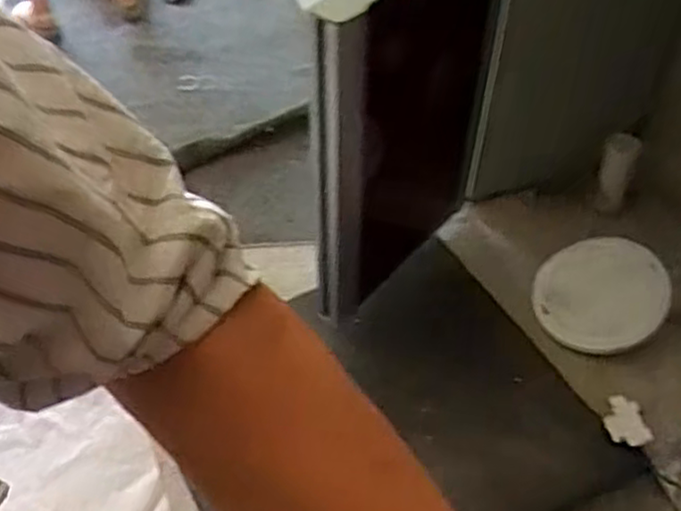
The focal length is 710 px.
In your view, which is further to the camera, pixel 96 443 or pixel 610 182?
pixel 610 182

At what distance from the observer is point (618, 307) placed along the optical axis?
1576 mm

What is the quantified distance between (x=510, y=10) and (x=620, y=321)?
2.306ft

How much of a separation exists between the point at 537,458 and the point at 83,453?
0.890 meters

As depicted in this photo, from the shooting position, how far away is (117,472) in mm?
1362

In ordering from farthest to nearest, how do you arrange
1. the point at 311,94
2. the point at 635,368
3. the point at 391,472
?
1. the point at 311,94
2. the point at 635,368
3. the point at 391,472

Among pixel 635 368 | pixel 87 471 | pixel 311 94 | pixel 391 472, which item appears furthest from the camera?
pixel 311 94

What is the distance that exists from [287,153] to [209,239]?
1.607 meters

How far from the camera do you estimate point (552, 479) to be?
1.388 metres

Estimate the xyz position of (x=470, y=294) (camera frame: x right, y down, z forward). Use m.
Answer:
(0.288, 0.086, 1.584)

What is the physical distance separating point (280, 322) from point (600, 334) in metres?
1.439

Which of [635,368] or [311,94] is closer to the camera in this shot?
[635,368]

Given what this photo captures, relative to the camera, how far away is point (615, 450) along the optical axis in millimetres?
1379

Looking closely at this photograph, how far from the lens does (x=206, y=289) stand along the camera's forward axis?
10.57 inches

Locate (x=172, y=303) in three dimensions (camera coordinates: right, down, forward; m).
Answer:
(-0.060, 0.017, 0.253)

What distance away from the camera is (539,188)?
197.5 cm

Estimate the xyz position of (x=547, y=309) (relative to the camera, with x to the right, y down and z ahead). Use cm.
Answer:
(46.6, 12.2, 162.0)

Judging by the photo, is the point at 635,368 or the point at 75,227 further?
the point at 635,368

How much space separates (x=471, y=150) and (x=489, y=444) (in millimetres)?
864

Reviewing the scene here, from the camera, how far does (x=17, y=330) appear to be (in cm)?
22.0

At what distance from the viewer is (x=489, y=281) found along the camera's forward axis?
1.613m

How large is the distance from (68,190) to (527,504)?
1.342 meters

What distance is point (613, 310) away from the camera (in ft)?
5.180
